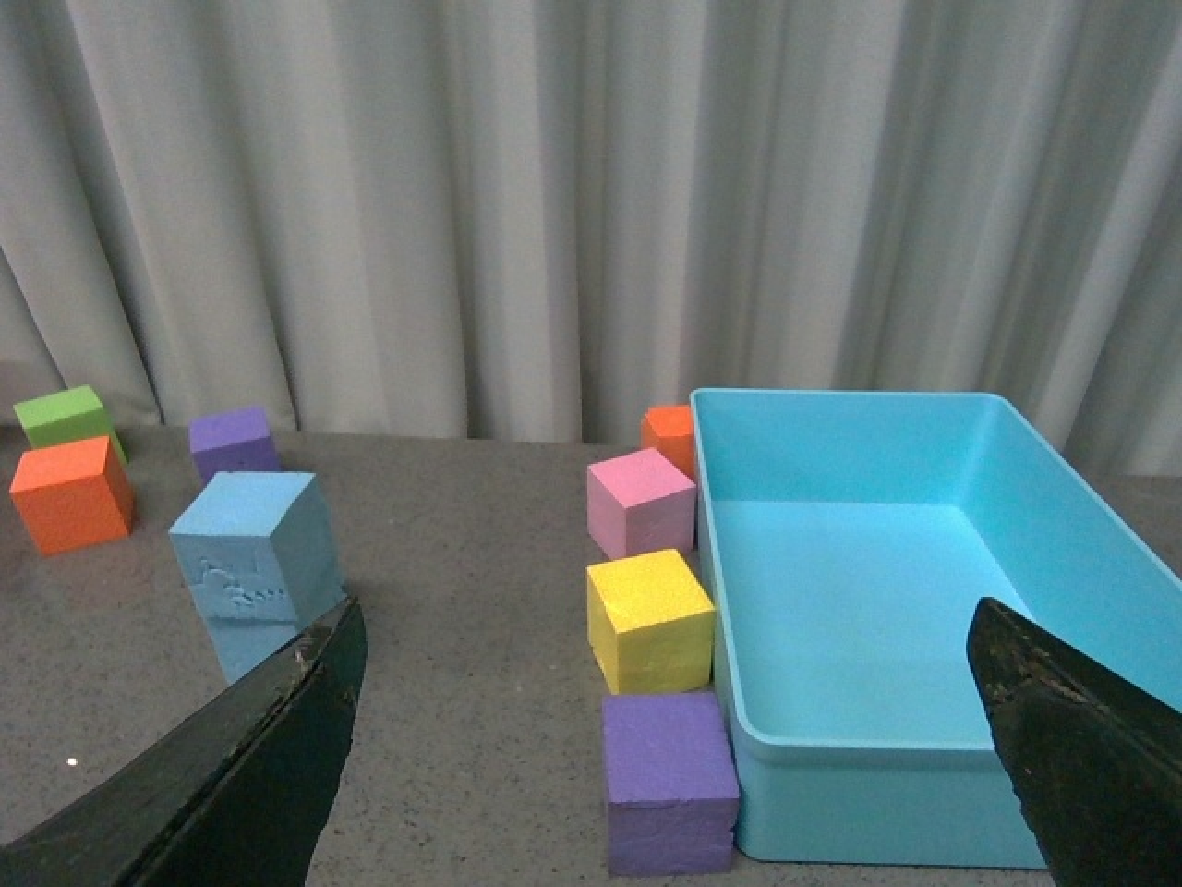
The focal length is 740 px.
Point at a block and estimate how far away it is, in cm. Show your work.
Position in the image: (671, 780)
Endpoints: (606, 787), (736, 781)
Span in the image = √((736 - 606)² + (787 - 781)²) = 130 px
Real span ≈ 5.8 cm
Distance from the camera = focal length · real span / span in the image = 740 · 5.8 / 130 = 33.0 cm
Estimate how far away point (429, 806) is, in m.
0.38
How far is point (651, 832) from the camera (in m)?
0.33
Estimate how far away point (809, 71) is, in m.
0.58
